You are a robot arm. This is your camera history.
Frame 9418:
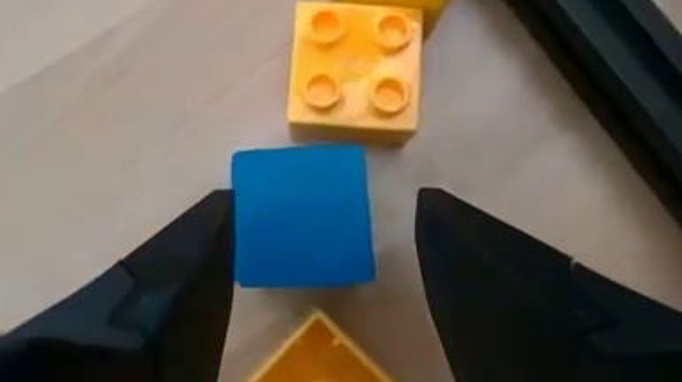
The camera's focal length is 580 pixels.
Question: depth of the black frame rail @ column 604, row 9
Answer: roughly 5.7in

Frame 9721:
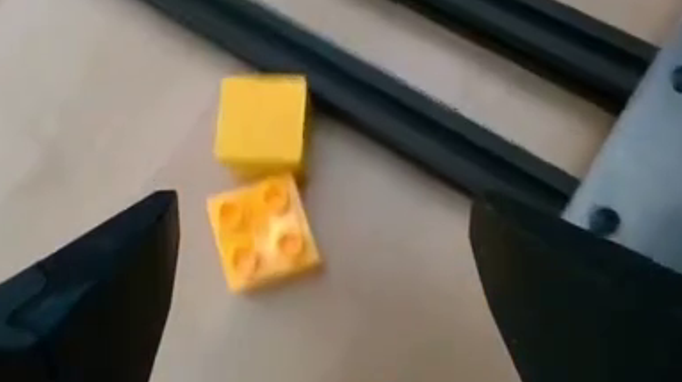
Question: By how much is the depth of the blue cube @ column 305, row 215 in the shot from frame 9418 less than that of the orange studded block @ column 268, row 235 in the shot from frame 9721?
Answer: 2.7in

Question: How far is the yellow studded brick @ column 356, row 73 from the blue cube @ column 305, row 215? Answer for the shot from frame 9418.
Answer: roughly 1.5in

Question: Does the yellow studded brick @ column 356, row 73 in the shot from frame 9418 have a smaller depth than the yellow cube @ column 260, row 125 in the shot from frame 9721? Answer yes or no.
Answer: yes

